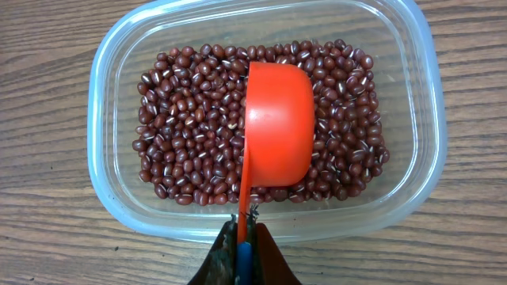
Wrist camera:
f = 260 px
Sliding the bowl at (381,26) straight sideways out of the frame, which way is the longer trip, right or left?
=> left
If the bowl at (381,26) were pushed to the right in the image, would it end up nearer the photo's centre?
=> no
